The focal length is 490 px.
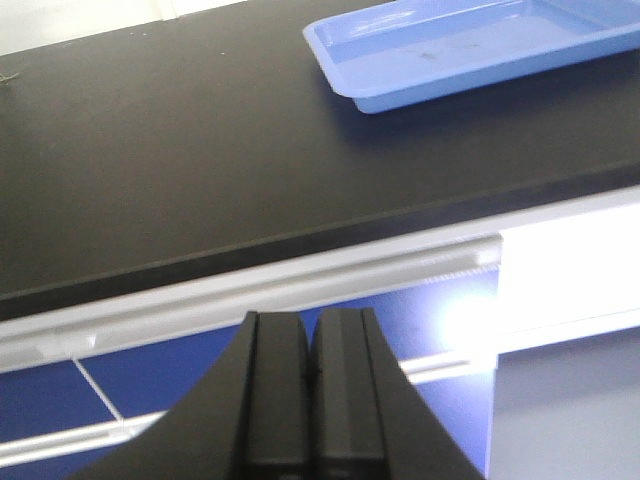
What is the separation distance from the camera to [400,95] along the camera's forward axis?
0.438m

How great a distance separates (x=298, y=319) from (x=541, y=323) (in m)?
1.108

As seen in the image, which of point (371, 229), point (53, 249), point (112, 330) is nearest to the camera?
point (371, 229)

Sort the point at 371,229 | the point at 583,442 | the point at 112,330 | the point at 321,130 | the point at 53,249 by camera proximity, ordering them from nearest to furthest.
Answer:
the point at 371,229
the point at 53,249
the point at 112,330
the point at 321,130
the point at 583,442

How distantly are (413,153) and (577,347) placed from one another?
929mm

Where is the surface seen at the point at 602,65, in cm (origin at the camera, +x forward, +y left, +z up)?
(45.5, -26.2, 14.1)

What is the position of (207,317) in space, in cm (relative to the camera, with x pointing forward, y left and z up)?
(42.3, 9.2, -8.4)

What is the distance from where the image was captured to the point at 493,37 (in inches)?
21.99

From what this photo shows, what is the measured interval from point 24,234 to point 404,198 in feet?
1.022

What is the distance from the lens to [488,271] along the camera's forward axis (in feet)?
1.399

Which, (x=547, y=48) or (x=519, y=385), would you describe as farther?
(x=519, y=385)

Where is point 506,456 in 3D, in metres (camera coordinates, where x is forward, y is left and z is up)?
(0.961, -0.369, -0.456)

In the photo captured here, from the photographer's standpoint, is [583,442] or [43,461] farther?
[583,442]

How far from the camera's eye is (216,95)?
0.574 metres

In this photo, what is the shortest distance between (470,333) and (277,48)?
432mm

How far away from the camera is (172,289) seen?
0.367 meters

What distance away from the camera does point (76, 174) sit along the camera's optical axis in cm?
48.0

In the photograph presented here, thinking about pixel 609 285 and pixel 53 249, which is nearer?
pixel 53 249

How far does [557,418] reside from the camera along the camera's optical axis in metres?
0.994

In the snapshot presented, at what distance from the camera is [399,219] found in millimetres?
342

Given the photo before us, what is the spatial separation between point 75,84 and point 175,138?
0.302 meters

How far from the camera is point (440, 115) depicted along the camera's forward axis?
17.17 inches

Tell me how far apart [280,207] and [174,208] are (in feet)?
0.300
